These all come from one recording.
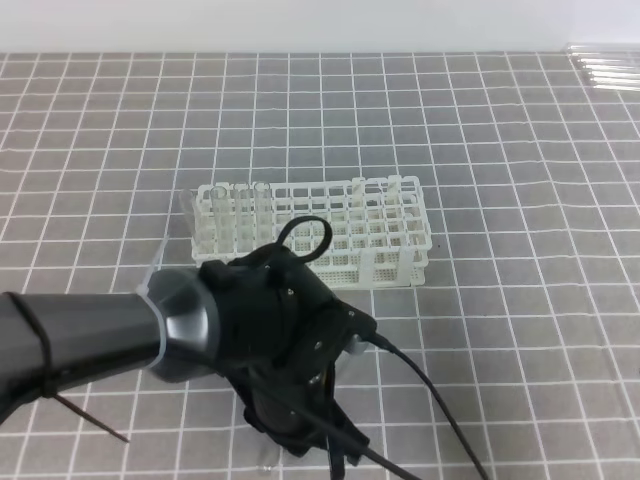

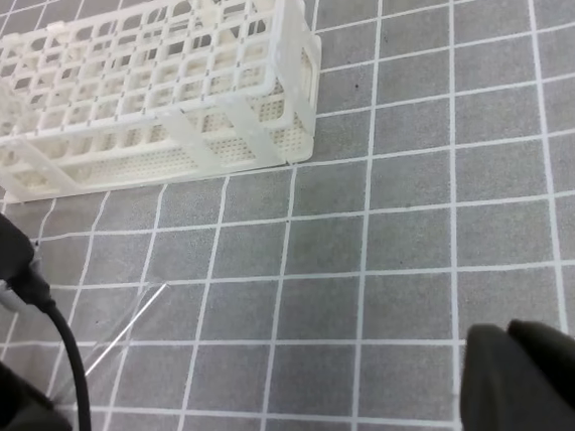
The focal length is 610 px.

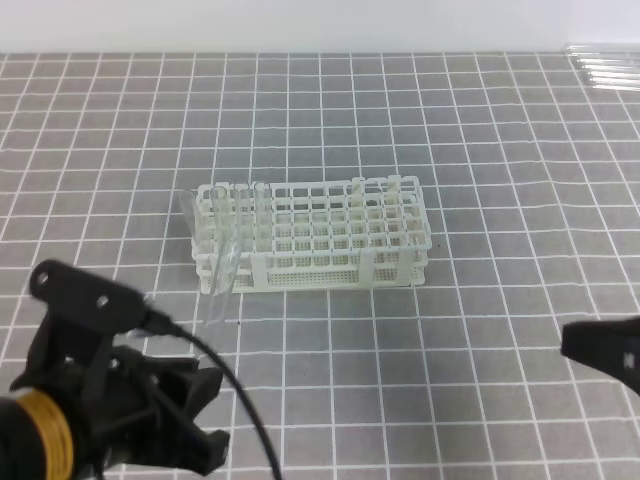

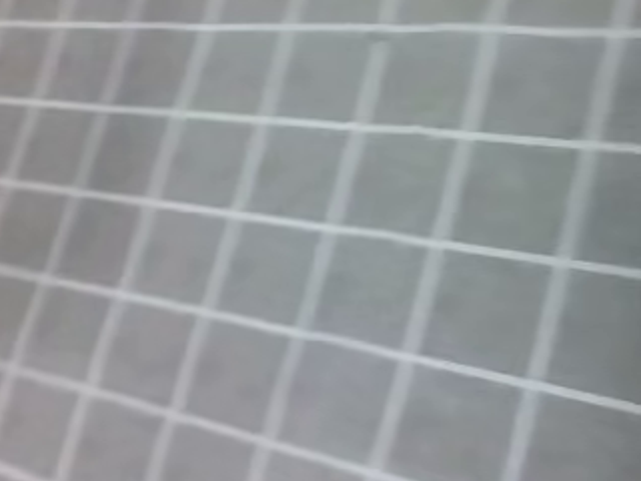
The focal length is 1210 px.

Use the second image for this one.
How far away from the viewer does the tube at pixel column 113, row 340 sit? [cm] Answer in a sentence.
The tube at pixel column 113, row 340 sits 36.4 cm from the camera.
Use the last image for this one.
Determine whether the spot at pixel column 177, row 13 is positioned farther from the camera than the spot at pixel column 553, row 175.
yes
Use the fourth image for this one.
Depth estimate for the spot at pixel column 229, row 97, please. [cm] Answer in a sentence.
The camera is separated from the spot at pixel column 229, row 97 by 47.4 cm.
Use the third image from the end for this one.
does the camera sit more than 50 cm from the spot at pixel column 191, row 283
no
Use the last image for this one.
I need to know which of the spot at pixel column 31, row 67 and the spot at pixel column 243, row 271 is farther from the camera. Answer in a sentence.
For the spot at pixel column 31, row 67 versus the spot at pixel column 243, row 271, the deeper object is the spot at pixel column 31, row 67.
